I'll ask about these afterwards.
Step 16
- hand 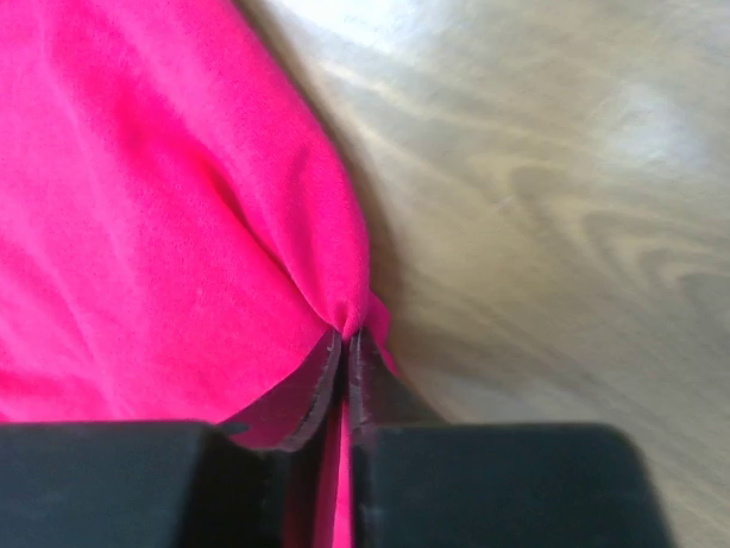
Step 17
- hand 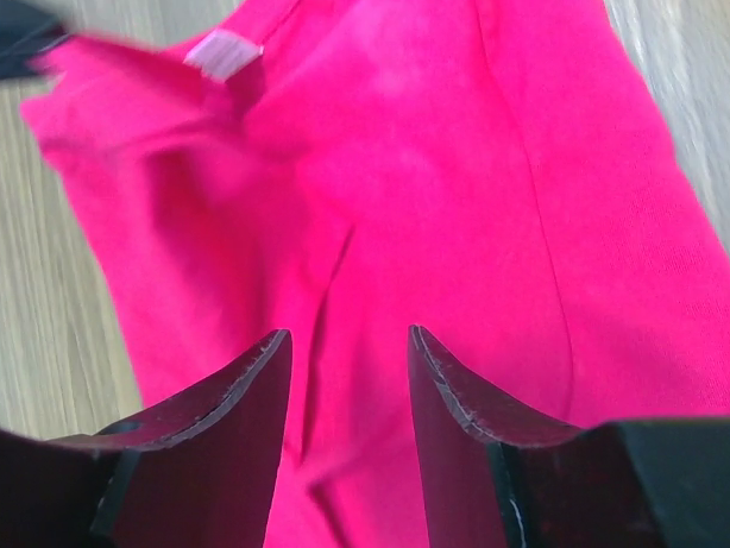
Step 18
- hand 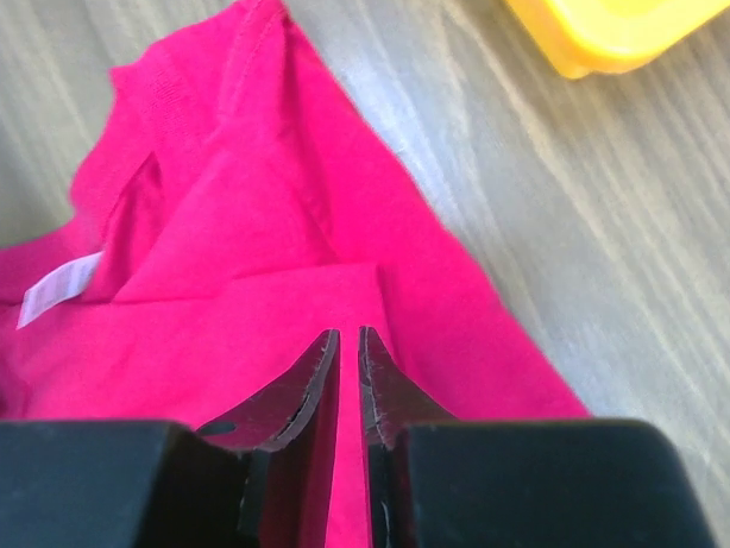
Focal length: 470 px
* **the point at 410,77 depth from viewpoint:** 20 cm
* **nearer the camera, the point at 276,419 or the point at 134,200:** the point at 276,419
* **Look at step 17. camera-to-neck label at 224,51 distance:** 21 cm
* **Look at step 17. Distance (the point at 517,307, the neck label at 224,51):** 17 cm
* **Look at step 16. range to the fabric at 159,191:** 15 cm
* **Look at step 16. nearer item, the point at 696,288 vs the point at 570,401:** the point at 696,288
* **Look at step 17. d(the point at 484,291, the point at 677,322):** 6 cm
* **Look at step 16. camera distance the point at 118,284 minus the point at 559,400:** 4 cm
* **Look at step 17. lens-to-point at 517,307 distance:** 18 cm
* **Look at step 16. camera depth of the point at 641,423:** 14 cm
